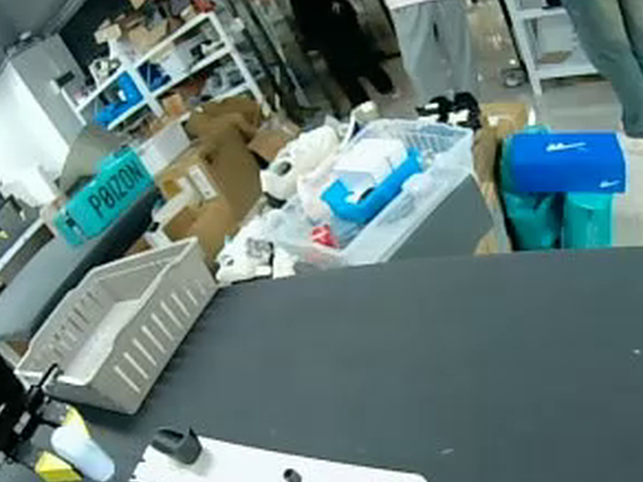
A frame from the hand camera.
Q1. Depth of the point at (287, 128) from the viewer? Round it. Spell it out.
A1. Three hundred twenty-nine centimetres

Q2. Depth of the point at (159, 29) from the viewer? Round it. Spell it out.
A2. Three hundred fifty-one centimetres

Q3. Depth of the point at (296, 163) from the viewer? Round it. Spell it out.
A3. One hundred nineteen centimetres

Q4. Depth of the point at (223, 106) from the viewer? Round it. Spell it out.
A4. Three hundred twenty-five centimetres

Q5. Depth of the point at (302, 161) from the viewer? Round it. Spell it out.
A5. One hundred twenty centimetres

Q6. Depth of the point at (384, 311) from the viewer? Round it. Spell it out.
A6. Forty-three centimetres

